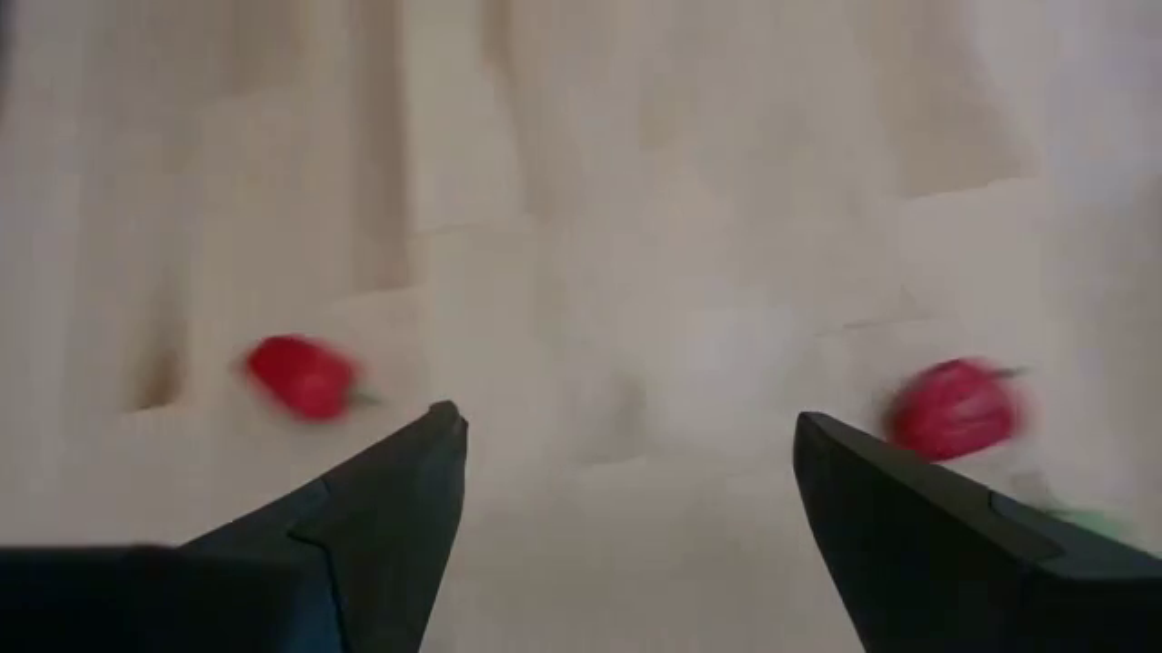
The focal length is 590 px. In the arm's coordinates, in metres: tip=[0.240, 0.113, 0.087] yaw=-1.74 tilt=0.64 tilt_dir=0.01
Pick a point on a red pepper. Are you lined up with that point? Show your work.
Red pepper: at (304, 372)
Going straight down, the gripper lands at: (653, 459)
Gap right in the picture ≈ -0.114 m
Gap up in the picture ≈ 0.026 m
Picture right, in the arm's axes = (cos(yaw), sin(yaw)) = (cos(-1.74), sin(-1.74)) = (-0.168, -0.986)
Picture up, in the arm's axes = (-sin(yaw), cos(yaw)) = (0.986, -0.168)
Move = gap right * picture right + gap up * picture up = -0.114 * (-0.168, -0.986) + 0.026 * (0.986, -0.168) = (0.045, 0.108) m
Target = tip + move = (0.240, 0.113) + (0.045, 0.108) = (0.285, 0.221) m
Distance to move = sqrt(0.045^2 + 0.108^2) = 0.117 m
Lined up (within 0.02 m)? 0.117 >= 0.02, so no
